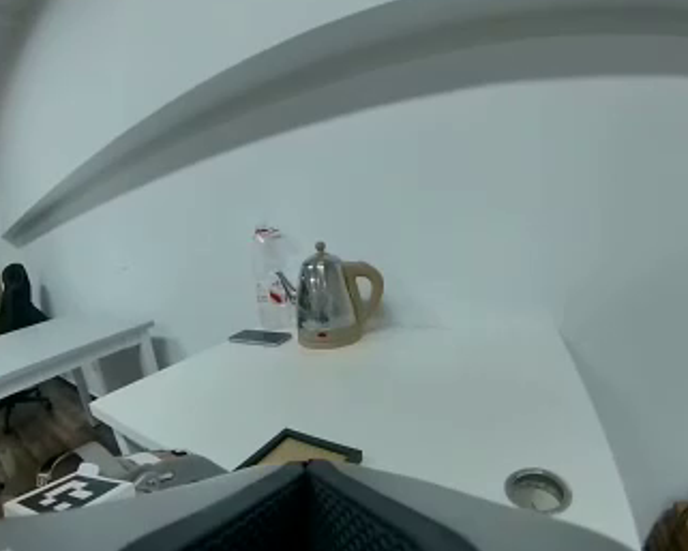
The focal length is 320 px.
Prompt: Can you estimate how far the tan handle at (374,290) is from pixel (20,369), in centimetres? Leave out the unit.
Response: 108.8

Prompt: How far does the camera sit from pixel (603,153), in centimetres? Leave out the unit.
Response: 56.2

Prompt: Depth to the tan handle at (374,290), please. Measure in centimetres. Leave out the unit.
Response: 73.7

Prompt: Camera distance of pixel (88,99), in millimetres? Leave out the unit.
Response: 1007

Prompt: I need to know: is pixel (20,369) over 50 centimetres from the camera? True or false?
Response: True

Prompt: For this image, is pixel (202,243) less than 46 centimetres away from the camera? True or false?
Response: False

